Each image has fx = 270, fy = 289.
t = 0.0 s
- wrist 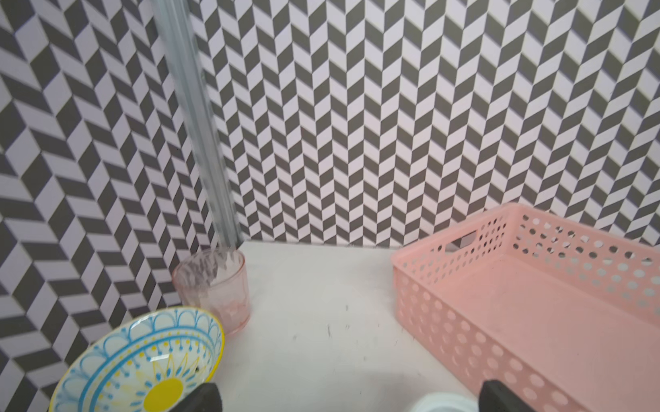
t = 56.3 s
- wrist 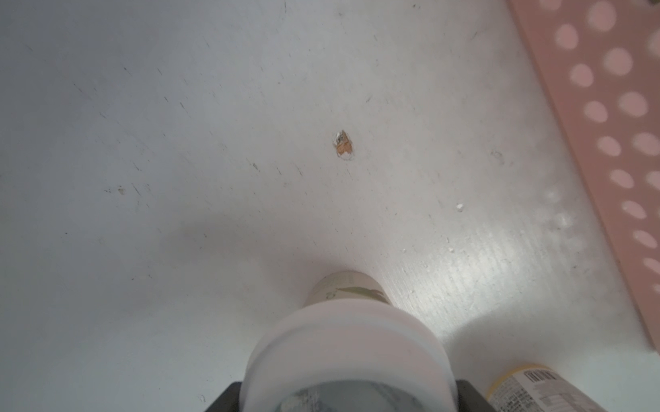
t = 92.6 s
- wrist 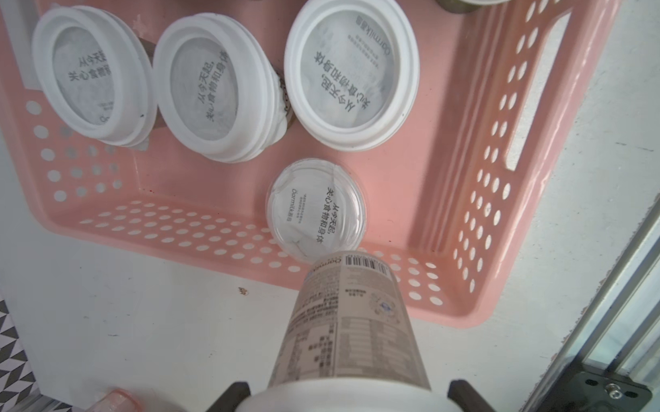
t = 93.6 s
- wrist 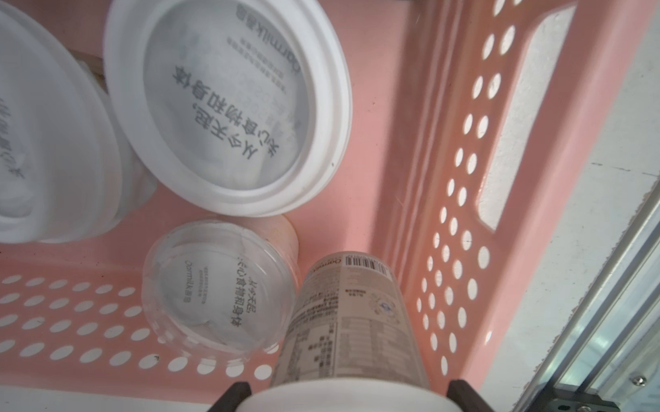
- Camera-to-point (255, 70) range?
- 8.9 cm.
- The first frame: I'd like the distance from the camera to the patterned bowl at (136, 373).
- 23.8 cm.
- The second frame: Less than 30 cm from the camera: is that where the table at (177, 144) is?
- Yes.
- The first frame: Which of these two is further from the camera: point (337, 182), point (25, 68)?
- Point (337, 182).
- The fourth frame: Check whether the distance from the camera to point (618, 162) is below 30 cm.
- Yes.
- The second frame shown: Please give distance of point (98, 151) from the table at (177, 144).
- 4.0 cm.
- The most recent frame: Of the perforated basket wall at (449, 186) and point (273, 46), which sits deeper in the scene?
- The perforated basket wall at (449, 186).
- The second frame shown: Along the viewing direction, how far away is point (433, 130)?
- 13.2 cm.
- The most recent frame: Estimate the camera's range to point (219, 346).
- 13.2 cm.
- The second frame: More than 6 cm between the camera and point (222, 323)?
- Yes.
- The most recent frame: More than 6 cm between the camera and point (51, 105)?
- Yes.
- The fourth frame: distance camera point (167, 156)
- 9.6 cm.
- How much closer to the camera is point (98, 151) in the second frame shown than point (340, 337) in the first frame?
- 15.0 cm.
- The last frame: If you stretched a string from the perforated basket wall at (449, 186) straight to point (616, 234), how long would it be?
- 13.7 cm.
